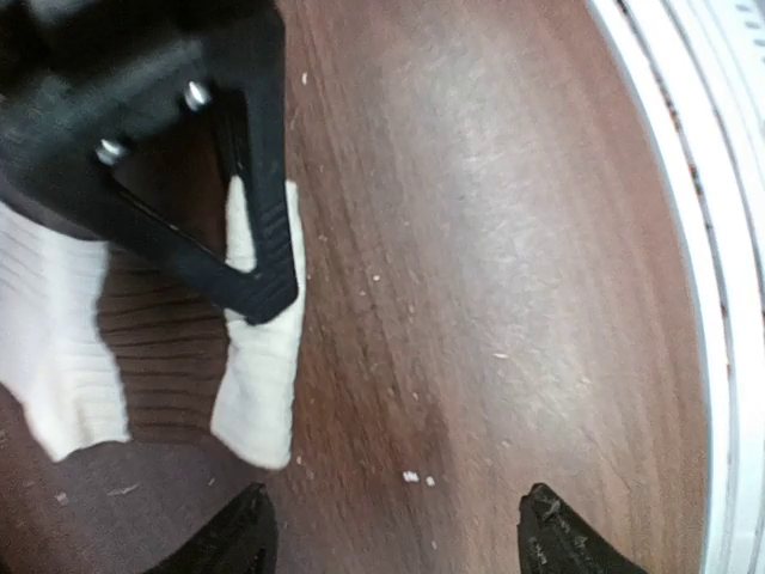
What is the projected distance from the fingertips to the flat ribbed knit sock near x=155, y=371 along the approach direction in cm? Answer in JSON.
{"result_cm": 3.9}
left or right of the gripper, the flat ribbed knit sock near x=155, y=371? Answer in JSON.
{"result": "left"}
you need to point at the flat ribbed knit sock near x=155, y=371 - up or down in your camera picture? Answer in JSON.
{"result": "up"}
